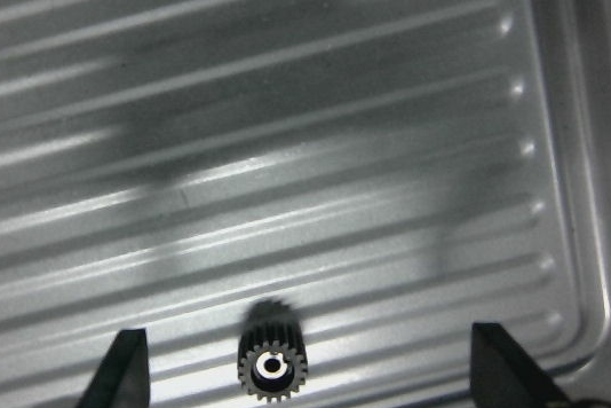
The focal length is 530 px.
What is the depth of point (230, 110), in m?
0.16
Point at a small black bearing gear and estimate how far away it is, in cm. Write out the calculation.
Position in the image: (272, 361)
Endpoints: (239, 351), (304, 351)
Span in pixels = 304 - 239 = 65 px
Real span: about 2.0 cm
Depth = focal length * real span / span in pixels = 530 * 2.0 / 65 = 16.3 cm
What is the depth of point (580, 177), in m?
0.17
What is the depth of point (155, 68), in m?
0.16
